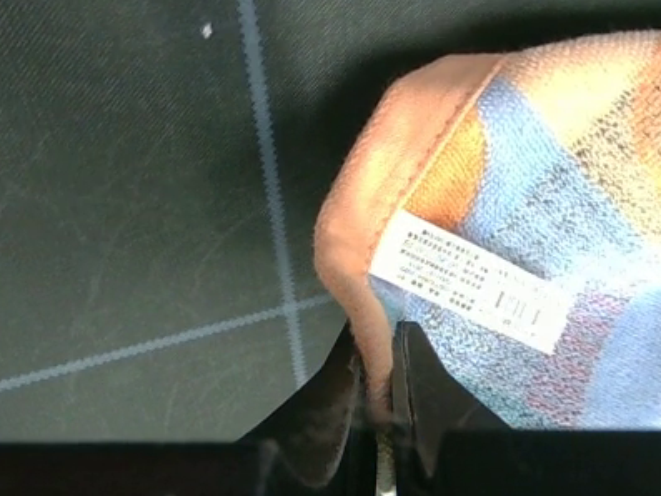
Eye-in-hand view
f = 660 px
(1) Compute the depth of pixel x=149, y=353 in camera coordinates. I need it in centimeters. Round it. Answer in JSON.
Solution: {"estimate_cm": 17}
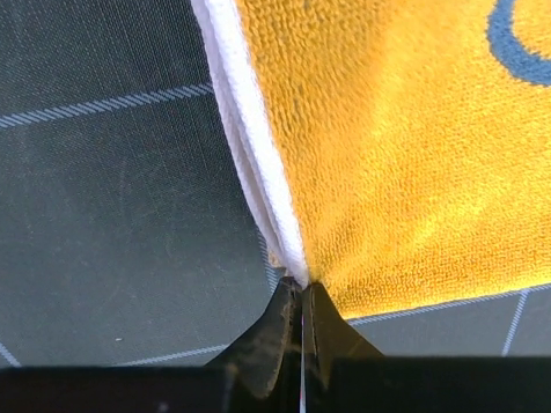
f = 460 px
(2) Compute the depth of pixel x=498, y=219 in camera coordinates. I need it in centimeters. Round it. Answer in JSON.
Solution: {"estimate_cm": 13}
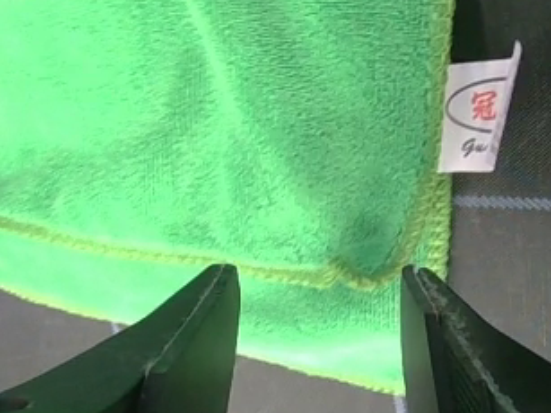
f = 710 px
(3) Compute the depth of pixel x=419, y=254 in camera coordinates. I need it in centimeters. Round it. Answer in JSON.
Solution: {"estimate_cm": 17}
